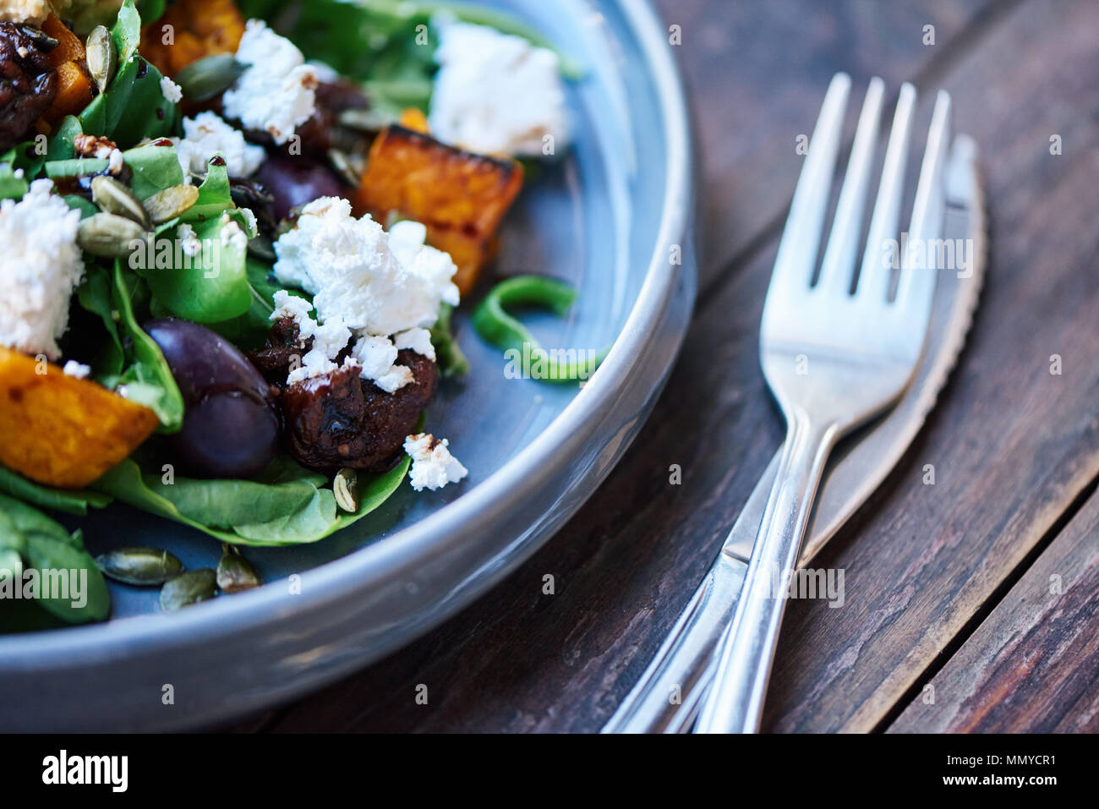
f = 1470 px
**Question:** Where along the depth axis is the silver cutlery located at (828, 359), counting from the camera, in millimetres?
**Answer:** About 256 mm

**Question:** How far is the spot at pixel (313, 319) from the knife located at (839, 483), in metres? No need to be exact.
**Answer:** About 0.09 m

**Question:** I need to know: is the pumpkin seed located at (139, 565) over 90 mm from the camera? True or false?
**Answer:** True

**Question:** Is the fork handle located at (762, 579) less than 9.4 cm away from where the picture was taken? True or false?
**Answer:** False

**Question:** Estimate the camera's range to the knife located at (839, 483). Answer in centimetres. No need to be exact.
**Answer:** About 25 cm

